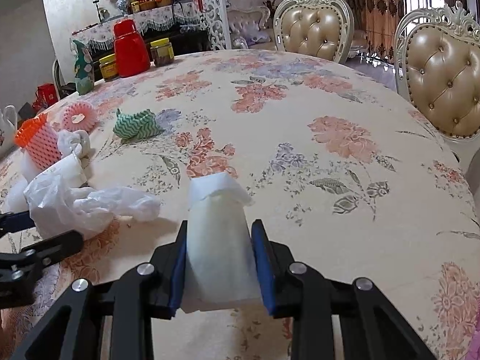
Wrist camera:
Which is it for the white plastic bag seen at (61, 208) to reach the white paper pouch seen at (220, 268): farther from the camera, or closer to it? Format: JSON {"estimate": "closer"}
Using the white paper pouch as the anchor, say whether the white plastic bag seen at (61, 208) is right or left of it in the image. Format: JSON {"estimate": "left"}
The white plastic bag seen at (61, 208) stays where it is. Does the white paper pouch need to move up or down in the image to get there? Format: JSON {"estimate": "up"}
Is the white paper pouch wider than what fits between fingers that open to 6 cm? Format: JSON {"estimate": false}
